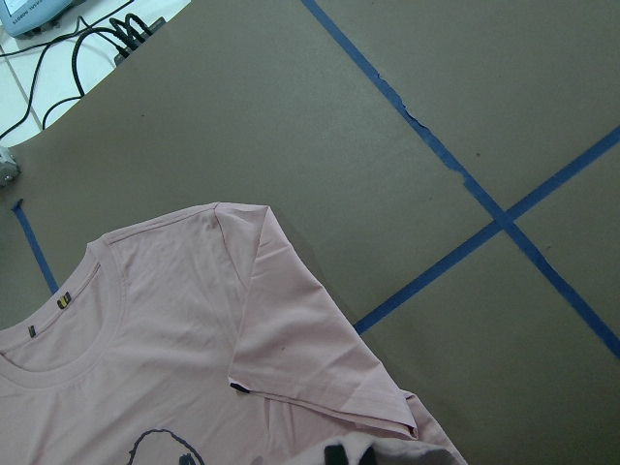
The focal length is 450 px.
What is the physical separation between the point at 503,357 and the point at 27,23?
2.632 ft

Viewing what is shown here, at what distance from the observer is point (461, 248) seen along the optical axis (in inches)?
14.80

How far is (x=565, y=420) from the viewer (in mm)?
331

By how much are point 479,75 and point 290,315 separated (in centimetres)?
27.4

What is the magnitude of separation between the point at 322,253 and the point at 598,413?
0.244 m

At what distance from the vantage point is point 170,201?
1.526 ft

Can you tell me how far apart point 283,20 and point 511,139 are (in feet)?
0.858

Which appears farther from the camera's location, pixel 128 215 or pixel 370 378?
pixel 128 215

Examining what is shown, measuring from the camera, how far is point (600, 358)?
0.332 metres

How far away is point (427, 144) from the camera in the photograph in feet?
1.317

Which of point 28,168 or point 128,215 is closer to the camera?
point 128,215

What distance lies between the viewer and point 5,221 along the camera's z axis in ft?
1.711

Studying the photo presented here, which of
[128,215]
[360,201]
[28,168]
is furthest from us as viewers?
[28,168]

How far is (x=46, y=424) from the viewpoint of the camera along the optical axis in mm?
451

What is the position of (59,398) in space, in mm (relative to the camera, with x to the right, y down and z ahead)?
(-255, 170, 453)

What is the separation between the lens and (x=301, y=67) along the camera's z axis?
454 millimetres

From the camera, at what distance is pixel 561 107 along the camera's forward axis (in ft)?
1.232

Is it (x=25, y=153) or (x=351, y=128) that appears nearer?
(x=351, y=128)

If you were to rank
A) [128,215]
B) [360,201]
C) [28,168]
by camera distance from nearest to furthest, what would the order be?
[360,201] → [128,215] → [28,168]

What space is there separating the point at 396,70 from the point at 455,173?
0.117 m

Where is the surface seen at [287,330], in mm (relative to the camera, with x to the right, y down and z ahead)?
(-22, 89, 401)

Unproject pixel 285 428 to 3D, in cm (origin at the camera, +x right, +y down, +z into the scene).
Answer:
(-2.2, 17.1, 38.7)

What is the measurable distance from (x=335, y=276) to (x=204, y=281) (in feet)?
0.426
